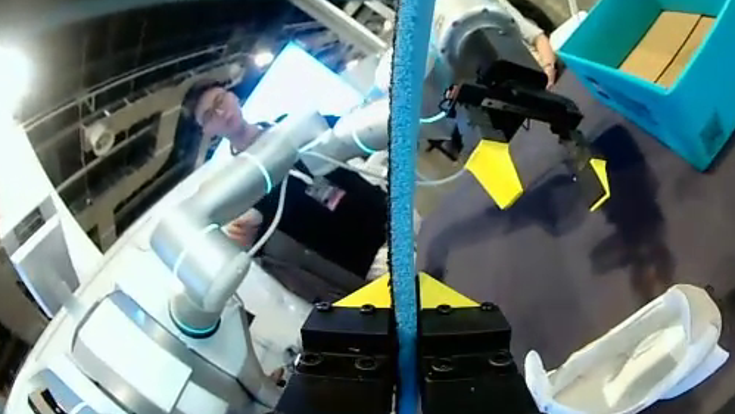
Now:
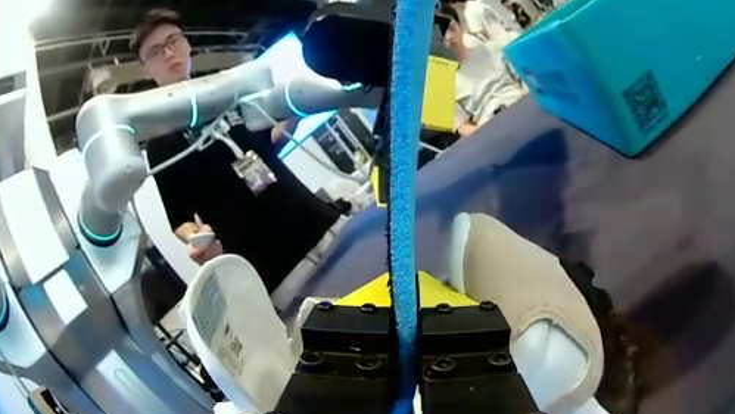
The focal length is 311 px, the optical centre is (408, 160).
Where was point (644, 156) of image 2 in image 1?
[711, 172]
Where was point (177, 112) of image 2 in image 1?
[252, 187]
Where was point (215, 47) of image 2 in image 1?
[200, 68]
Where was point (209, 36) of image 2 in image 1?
[191, 58]
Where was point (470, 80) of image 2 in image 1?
hidden
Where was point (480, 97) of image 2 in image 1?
hidden
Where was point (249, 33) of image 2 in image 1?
[228, 44]
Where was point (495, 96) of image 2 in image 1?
hidden
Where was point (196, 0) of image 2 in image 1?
[167, 30]
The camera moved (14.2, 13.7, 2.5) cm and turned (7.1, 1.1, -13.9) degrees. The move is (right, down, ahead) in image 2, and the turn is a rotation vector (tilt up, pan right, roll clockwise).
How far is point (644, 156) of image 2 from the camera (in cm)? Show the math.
Same point in image 1: (711, 172)
Lens distortion: too large to triangulate
Depth by eye ≈ 22.2 cm
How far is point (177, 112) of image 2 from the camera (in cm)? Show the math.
Same point in image 1: (252, 187)
Lens distortion: too large to triangulate
Depth by eye ≈ 49.2 cm
